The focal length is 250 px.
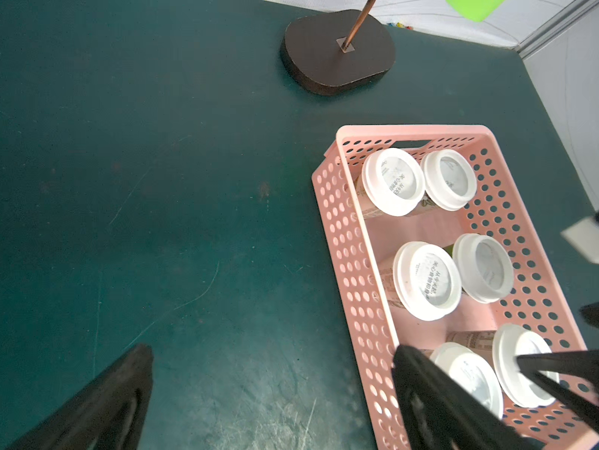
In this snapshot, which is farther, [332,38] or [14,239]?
[332,38]

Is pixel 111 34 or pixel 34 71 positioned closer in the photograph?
pixel 34 71

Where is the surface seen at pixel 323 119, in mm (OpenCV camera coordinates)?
(33, -143, 365)

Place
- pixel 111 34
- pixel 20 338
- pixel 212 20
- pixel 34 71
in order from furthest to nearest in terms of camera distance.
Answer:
pixel 212 20, pixel 111 34, pixel 34 71, pixel 20 338

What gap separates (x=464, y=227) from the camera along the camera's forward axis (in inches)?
15.99

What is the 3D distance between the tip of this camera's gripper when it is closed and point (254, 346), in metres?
0.18

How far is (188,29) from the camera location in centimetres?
31.5

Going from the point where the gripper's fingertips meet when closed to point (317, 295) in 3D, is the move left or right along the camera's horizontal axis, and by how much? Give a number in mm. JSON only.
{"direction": "right", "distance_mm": 29}

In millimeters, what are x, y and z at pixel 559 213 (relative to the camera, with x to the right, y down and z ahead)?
(492, -21, 534)

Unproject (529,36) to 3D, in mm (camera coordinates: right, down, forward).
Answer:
(538, -419, 642)

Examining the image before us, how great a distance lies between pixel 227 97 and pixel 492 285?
373mm

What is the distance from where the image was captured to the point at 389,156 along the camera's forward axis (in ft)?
0.93

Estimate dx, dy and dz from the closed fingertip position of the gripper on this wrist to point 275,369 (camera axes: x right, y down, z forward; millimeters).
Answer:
(-16, 89, 162)

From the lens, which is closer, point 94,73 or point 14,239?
point 14,239

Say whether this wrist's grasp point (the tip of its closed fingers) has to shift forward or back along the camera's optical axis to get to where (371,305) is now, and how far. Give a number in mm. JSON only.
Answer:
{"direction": "forward", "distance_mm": 156}

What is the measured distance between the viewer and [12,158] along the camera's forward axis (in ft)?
0.68

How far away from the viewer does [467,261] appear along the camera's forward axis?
0.29 metres

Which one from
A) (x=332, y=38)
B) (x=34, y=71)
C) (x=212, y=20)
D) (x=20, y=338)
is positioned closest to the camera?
(x=20, y=338)

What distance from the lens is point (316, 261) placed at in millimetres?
306

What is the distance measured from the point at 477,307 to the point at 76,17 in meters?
0.62

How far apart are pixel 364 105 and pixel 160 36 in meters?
0.30

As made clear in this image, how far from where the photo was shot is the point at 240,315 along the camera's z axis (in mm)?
257

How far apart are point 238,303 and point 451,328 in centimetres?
28.4

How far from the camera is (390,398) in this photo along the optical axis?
248mm

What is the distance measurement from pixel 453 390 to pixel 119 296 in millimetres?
254

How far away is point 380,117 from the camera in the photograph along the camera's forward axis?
41.0cm

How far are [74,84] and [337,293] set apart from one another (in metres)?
0.36
